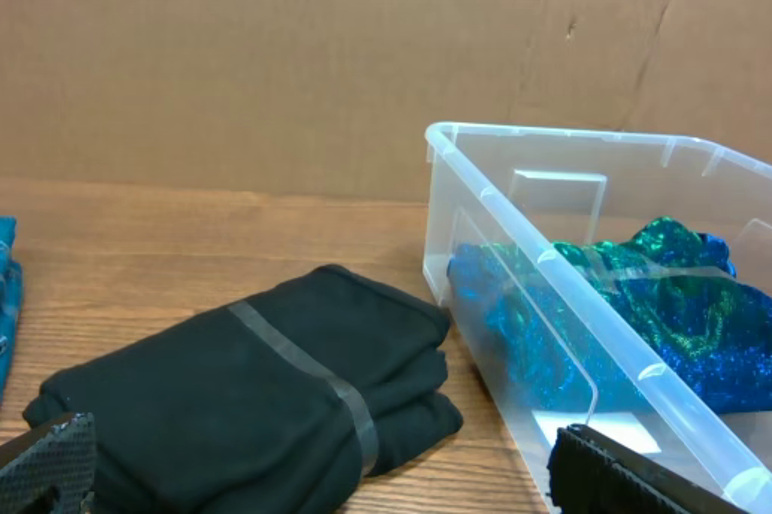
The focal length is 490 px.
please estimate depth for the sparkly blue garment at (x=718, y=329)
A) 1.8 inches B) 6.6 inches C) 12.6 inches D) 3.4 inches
C
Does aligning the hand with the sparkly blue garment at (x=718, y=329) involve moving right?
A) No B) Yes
B
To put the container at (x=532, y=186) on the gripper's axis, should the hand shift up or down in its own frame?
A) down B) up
A
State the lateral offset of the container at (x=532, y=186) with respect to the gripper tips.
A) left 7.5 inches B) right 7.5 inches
B
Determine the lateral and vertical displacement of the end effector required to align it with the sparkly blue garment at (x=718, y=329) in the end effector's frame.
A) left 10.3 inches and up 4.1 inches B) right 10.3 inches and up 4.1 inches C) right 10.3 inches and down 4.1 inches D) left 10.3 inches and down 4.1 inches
C
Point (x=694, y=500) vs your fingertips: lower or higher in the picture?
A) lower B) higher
A
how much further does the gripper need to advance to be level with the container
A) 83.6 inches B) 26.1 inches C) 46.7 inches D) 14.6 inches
D
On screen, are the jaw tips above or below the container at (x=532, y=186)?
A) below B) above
A
